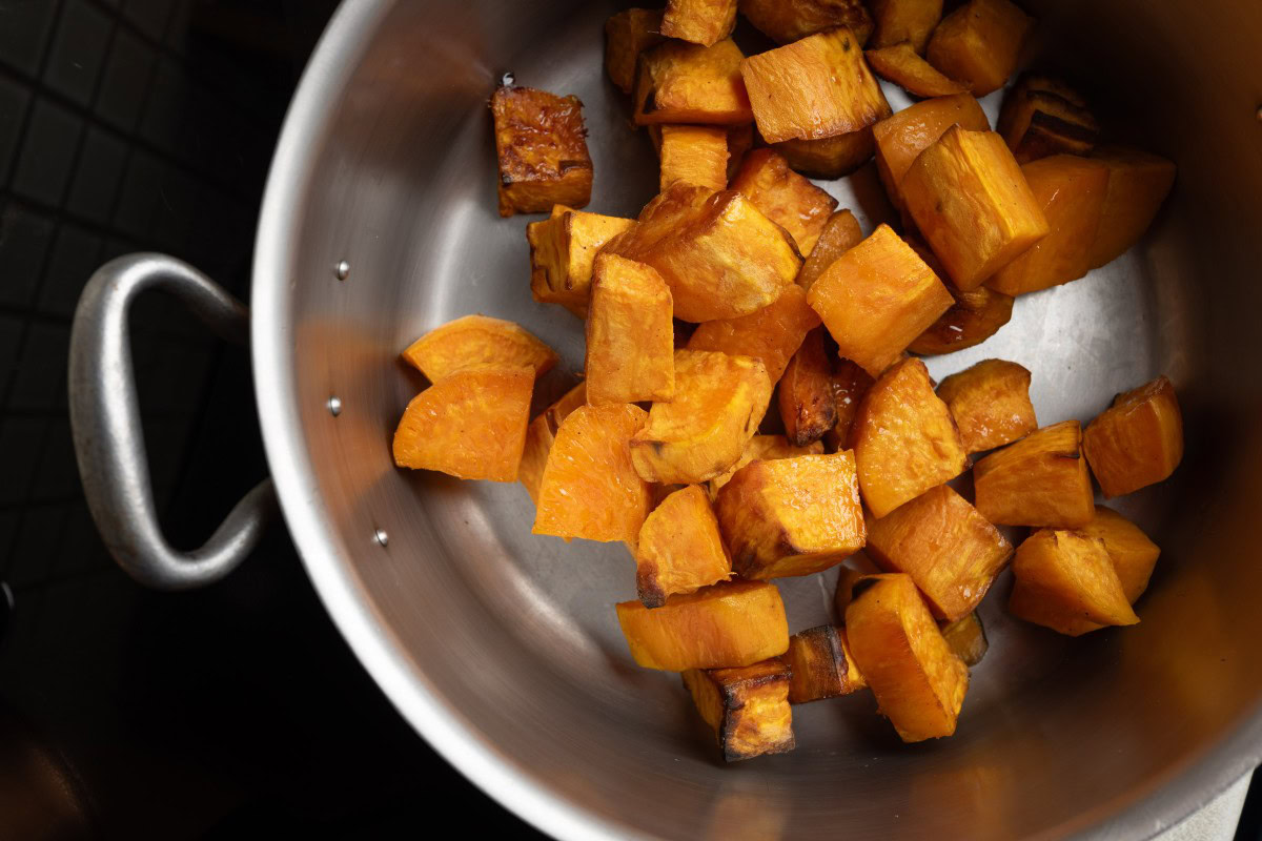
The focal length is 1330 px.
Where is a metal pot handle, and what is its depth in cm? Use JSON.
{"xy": [125, 435], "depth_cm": 43.2}
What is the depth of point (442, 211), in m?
0.591
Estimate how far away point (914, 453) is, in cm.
53.2
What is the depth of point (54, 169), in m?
0.572
